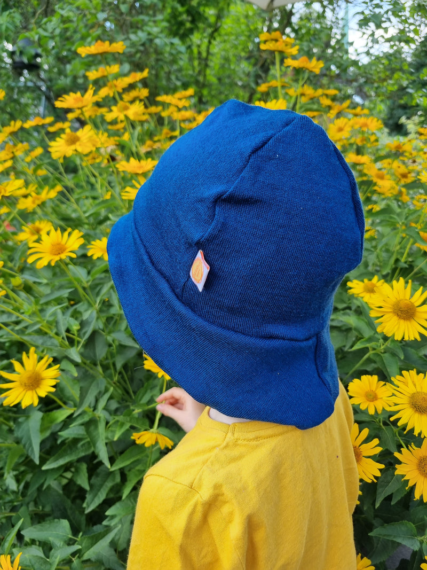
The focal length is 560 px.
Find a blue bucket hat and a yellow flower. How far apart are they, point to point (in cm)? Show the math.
Blue bucket hat: pixel (242, 262), depth ≈ 37.3 cm
Yellow flower: pixel (55, 247), depth ≈ 68.3 cm
Gap across the image ≈ 21.3 cm
Depth gap = 68.3 - 37.3 = 31.0 cm
Total distance = sqrt(gap across the image^2 + depth gap^2) = sqrt(21.3^2 + 31.0^2) = 37.6 cm
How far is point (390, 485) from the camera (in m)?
0.611
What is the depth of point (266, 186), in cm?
36.8
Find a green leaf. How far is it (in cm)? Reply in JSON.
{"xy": [30, 434], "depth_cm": 62.6}
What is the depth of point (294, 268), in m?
0.373
